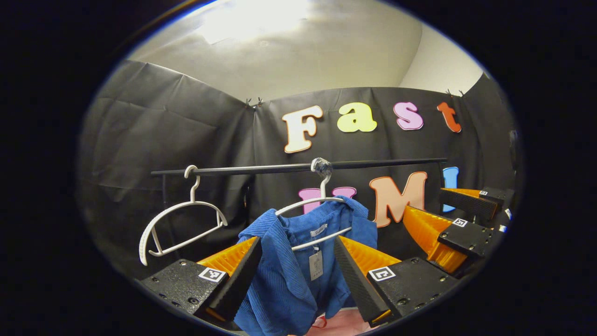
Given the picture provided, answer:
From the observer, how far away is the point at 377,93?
763 millimetres

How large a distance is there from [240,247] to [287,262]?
61 millimetres

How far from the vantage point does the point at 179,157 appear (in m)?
0.52

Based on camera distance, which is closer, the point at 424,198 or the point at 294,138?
the point at 424,198

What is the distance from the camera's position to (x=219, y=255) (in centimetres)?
8.8

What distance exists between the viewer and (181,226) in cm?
46.8

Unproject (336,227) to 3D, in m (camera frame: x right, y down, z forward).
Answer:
(0.084, 0.141, 0.293)

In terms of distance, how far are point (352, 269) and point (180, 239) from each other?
0.71 meters

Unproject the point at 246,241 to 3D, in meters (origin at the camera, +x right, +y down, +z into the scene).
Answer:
(-0.050, 0.079, 0.123)

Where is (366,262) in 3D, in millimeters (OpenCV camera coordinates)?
(50, 77, 81)

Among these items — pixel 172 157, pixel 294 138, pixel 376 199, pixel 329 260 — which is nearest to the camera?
pixel 329 260

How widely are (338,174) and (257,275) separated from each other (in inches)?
26.16

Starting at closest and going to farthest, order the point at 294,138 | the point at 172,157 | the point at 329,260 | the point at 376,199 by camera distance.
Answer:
the point at 329,260, the point at 172,157, the point at 376,199, the point at 294,138

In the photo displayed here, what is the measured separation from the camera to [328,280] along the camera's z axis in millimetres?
233

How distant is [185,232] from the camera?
1.559 ft

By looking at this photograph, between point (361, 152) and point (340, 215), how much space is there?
0.54 m

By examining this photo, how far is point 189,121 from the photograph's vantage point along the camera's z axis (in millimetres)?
569

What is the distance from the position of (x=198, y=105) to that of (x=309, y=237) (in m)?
0.87

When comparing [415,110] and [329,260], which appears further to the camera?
[415,110]

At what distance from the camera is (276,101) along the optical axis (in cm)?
102.4

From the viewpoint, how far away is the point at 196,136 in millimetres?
608

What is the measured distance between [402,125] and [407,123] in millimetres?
44

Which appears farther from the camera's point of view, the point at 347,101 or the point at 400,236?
the point at 347,101
